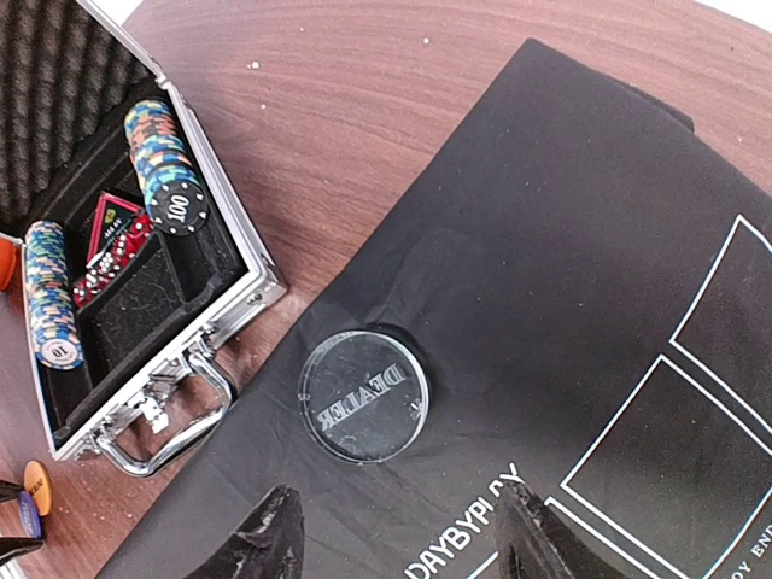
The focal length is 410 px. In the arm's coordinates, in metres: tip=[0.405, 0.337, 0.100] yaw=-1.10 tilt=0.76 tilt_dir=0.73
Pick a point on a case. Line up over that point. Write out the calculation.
Case: pixel (140, 367)
Going straight down, the gripper lands at: (441, 468)
Offset right in the picture ≈ -0.154 m
Offset up in the picture ≈ 0.044 m
Picture right, in the arm's axes = (cos(yaw), sin(yaw)) = (cos(-1.10), sin(-1.10)) = (0.454, -0.891)
Picture up, in the arm's axes = (-sin(yaw), cos(yaw)) = (0.891, 0.454)
Move = offset right · picture right + offset up · picture up = -0.154 · (0.454, -0.891) + 0.044 · (0.891, 0.454) = (-0.031, 0.157) m
Target = tip + move = (0.405, 0.337) + (-0.031, 0.157) = (0.374, 0.494) m
Distance to move = √((-0.031)² + 0.157²) = 0.160 m
Lined up before moving (within 0.02 m)? 0.160 ≥ 0.02, so no
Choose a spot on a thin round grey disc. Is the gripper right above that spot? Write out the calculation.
Thin round grey disc: pixel (363, 397)
Going straight down, the gripper lands at: (441, 468)
Offset right in the picture ≈ -0.033 m
Offset up in the picture ≈ 0.032 m
Picture right, in the arm's axes = (cos(yaw), sin(yaw)) = (cos(-1.10), sin(-1.10)) = (0.454, -0.891)
Picture up, in the arm's axes = (-sin(yaw), cos(yaw)) = (0.891, 0.454)
Move = offset right · picture right + offset up · picture up = -0.033 · (0.454, -0.891) + 0.032 · (0.891, 0.454) = (0.014, 0.044) m
Target = tip + move = (0.405, 0.337) + (0.014, 0.044) = (0.419, 0.381) m
Distance to move = √(0.014² + 0.044²) = 0.046 m
Lined up (within 0.02 m)? 0.046 ≥ 0.02, so no
